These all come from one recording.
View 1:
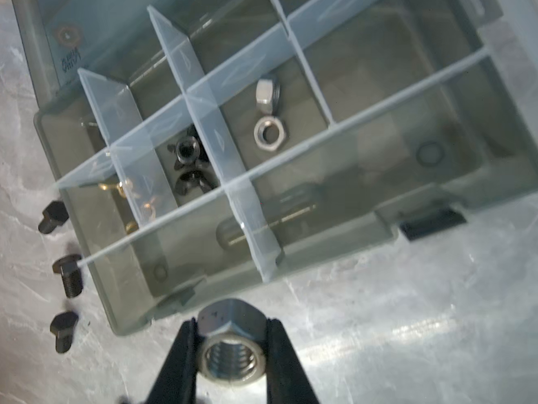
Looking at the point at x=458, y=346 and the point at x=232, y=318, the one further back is the point at x=458, y=346.
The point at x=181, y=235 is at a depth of 25.0 cm.
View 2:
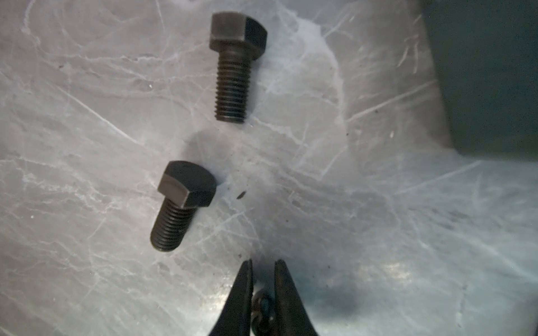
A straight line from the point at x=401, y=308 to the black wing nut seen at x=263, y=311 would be 6.6 cm long.
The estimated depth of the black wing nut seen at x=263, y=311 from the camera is 9.4 cm.
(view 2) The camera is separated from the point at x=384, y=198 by 8.9 cm.
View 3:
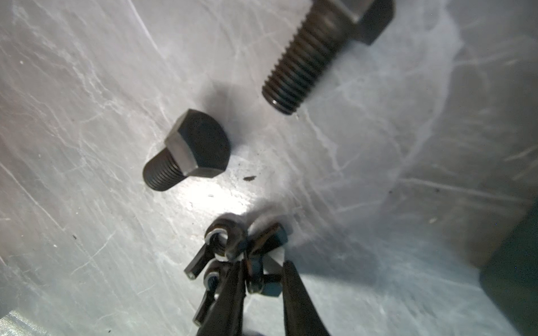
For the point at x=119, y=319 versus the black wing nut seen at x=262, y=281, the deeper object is the point at x=119, y=319.
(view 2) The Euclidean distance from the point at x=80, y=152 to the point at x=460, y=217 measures 20.4 cm.
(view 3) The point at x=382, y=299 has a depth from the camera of 9.5 cm.
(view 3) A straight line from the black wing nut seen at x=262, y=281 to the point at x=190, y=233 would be 4.8 cm long.
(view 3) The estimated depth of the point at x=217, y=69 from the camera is 7.9 cm.
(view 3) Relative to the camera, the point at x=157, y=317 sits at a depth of 13.9 cm.
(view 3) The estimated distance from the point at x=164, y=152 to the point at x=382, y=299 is 11.9 cm.
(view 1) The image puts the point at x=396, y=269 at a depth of 21.6 cm.
